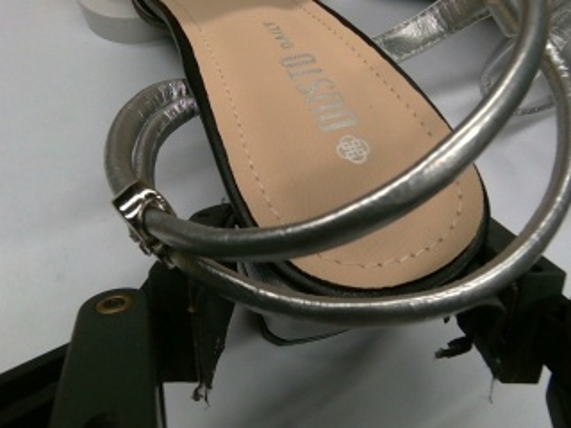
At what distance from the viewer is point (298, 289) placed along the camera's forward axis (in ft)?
0.221

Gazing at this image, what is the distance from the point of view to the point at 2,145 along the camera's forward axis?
0.141 metres

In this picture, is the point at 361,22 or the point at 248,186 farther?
the point at 361,22

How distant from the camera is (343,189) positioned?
2.89 inches

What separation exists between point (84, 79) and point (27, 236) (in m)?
0.070

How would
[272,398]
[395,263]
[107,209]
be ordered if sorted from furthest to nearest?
1. [107,209]
2. [272,398]
3. [395,263]

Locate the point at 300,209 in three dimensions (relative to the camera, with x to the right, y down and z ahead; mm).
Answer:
(3, -1, 71)

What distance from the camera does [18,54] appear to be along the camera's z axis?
0.163 metres

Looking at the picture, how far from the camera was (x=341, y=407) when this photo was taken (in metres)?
0.104

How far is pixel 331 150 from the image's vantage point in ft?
0.258

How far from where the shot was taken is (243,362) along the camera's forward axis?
4.28 inches

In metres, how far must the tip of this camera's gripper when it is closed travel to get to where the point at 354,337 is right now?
0.030

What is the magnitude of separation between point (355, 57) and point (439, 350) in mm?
85

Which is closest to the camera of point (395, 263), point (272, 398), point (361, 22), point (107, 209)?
point (395, 263)

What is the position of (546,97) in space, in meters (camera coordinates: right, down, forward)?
(0.119, -0.053, 0.169)

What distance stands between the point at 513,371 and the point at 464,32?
0.575 ft

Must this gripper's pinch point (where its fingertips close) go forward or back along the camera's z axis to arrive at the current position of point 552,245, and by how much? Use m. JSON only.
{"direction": "forward", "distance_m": 0.019}

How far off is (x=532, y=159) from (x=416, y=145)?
10.2 centimetres

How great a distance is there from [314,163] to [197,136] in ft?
0.271

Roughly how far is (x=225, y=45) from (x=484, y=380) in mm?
117

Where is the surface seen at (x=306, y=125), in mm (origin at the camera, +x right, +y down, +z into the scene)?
(4, -19, 83)

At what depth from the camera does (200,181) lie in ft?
0.452

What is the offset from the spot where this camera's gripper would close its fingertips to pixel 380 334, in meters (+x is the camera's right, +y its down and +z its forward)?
(0.013, 0.029, 0.001)

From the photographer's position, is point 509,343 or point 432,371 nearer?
point 509,343

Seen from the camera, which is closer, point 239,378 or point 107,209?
point 239,378

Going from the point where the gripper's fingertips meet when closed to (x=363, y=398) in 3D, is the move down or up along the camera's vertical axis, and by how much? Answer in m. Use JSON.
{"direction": "down", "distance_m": 0.043}

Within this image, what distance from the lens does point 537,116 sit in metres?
0.163
